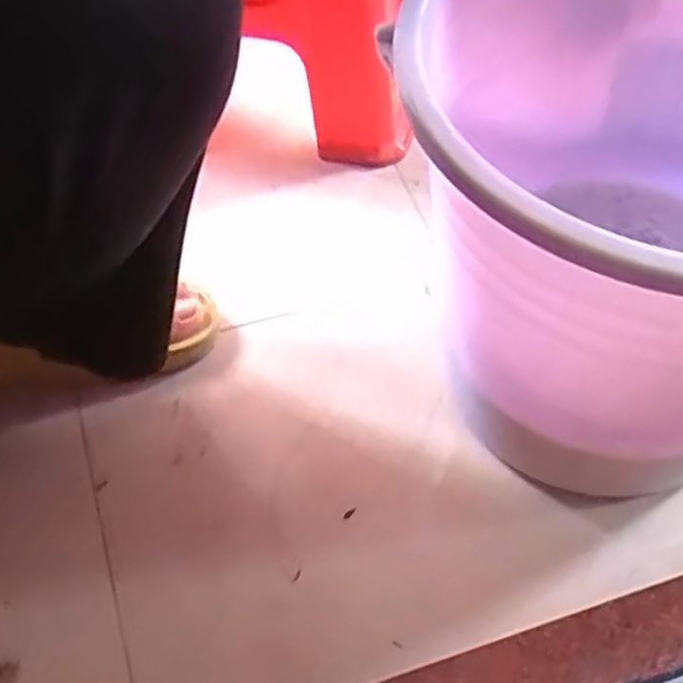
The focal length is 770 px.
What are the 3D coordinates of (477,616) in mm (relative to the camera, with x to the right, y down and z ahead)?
(82, 168, 443)

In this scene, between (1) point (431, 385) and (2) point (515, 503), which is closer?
(2) point (515, 503)

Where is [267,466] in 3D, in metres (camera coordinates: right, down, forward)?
(-0.051, 0.090, 0.535)

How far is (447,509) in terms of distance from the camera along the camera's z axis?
1.650ft

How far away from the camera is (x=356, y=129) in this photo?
720 mm

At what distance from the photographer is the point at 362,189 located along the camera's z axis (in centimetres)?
71.8

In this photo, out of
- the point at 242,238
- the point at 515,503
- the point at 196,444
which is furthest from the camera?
the point at 242,238

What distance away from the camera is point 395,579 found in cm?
46.9

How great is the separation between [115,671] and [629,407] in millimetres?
332

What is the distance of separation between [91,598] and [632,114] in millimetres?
477

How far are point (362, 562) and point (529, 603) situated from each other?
110mm

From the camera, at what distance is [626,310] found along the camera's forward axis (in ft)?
1.094

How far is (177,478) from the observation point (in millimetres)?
535

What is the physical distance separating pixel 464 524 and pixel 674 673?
16.0cm

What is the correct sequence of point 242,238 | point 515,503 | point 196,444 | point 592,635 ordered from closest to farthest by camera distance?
point 592,635, point 515,503, point 196,444, point 242,238

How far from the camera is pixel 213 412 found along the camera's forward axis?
567 millimetres

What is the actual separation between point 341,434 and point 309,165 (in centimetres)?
29.3

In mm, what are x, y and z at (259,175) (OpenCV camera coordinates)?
(-69, -136, 730)

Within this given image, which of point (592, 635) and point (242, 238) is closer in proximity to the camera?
point (592, 635)

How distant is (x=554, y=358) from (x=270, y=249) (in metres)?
0.345

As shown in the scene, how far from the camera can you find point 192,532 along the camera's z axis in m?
0.506

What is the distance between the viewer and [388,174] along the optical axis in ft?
2.343

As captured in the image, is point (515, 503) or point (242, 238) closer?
point (515, 503)
